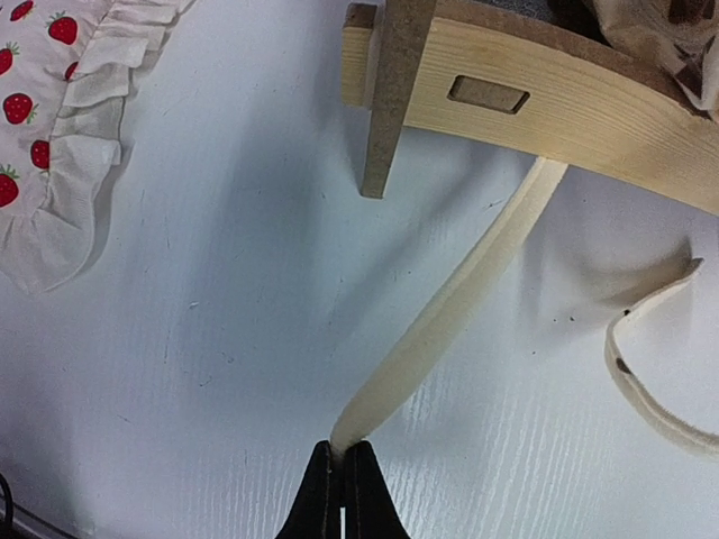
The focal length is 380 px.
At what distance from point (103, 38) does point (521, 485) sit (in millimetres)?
311

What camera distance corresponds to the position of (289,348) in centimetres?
15.6

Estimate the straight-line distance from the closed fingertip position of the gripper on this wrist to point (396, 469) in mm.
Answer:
69

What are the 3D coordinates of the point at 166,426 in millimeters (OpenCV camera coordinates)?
(-83, 74, 150)

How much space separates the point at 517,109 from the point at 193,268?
142mm

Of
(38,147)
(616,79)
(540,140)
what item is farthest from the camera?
(38,147)

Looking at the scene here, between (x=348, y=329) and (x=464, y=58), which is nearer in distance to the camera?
(x=464, y=58)

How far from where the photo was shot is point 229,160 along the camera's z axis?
0.558 feet

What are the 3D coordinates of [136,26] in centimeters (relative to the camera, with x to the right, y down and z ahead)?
(-11.9, -13.3, 16.3)

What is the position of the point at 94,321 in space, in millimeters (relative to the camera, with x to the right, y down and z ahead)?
(-124, 29, 156)

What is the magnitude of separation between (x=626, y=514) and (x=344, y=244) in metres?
0.218

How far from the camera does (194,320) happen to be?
15.8cm

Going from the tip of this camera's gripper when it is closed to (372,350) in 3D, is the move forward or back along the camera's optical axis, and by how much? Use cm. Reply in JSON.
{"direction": "forward", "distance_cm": 6.4}

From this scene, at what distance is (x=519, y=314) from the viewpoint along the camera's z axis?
0.160m

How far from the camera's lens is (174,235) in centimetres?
16.4

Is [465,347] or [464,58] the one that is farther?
[465,347]

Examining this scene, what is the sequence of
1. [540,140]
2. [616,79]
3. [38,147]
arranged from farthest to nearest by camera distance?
[38,147] > [540,140] > [616,79]

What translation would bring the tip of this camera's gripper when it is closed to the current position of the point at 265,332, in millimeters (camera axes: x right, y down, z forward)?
(-35, -23, 64)

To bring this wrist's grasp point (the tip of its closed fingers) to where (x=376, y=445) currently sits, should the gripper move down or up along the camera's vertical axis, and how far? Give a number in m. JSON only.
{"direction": "down", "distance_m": 0.025}

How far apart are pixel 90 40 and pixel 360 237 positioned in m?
0.181

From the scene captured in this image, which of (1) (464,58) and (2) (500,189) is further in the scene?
(2) (500,189)

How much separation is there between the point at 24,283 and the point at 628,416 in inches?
12.27

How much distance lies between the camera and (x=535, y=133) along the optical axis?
10.1 centimetres

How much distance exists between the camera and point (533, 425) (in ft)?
0.496

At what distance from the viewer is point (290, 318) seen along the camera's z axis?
0.158 meters

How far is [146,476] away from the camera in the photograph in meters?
0.145
